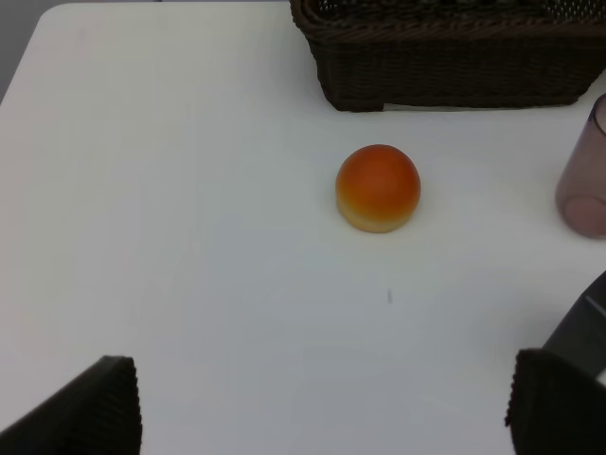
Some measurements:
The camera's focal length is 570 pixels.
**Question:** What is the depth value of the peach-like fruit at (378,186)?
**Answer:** around 42.3 cm

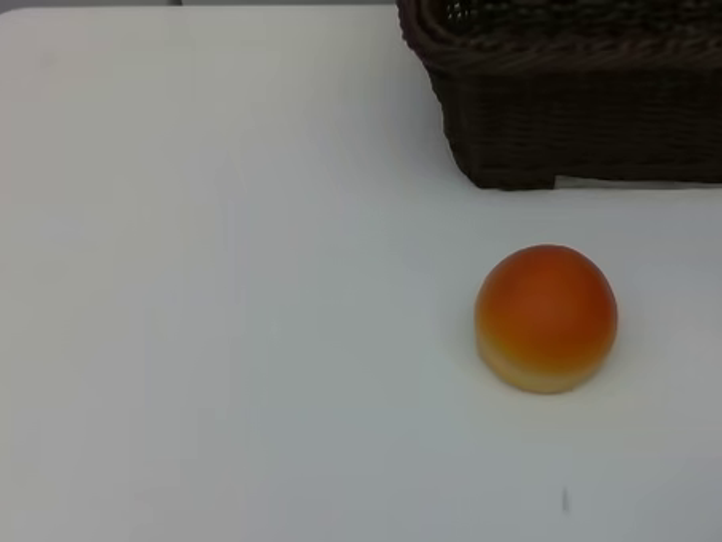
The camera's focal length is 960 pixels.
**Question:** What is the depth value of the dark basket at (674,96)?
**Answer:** around 46.3 cm

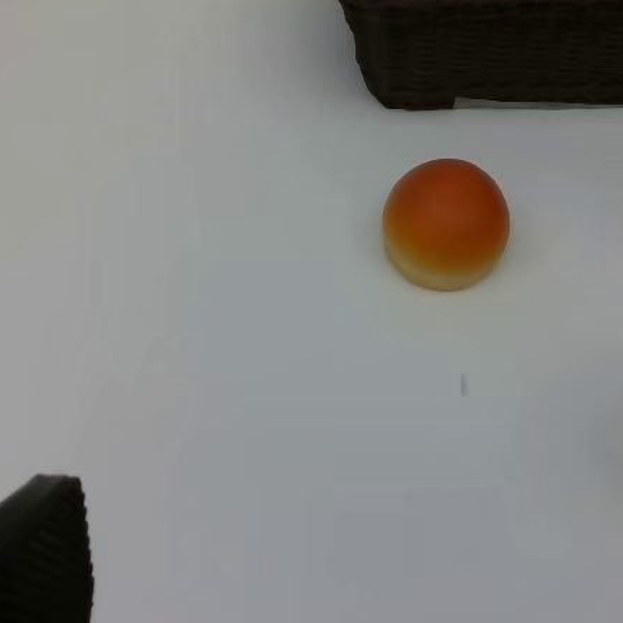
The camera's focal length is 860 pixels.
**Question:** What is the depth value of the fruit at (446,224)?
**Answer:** around 42.4 cm

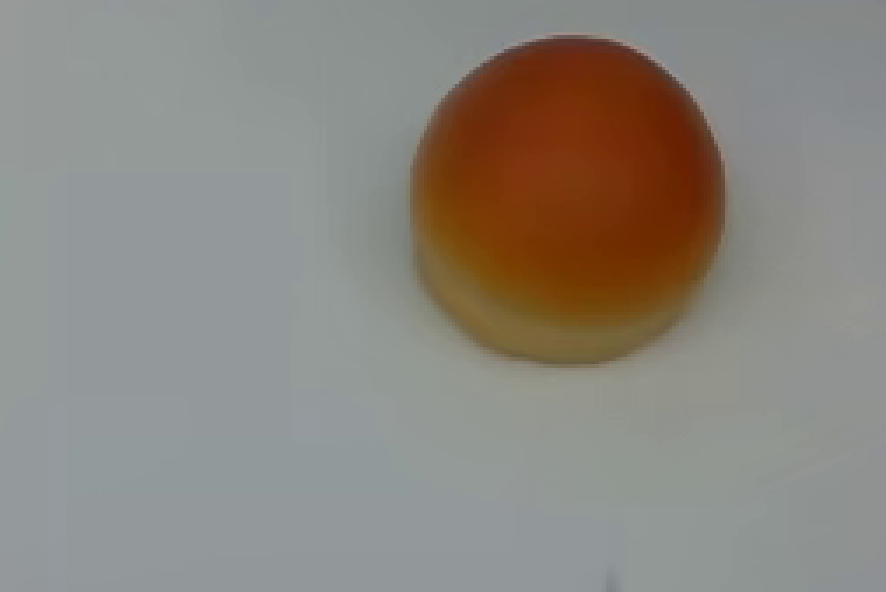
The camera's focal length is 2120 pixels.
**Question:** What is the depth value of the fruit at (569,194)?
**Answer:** around 42.3 cm

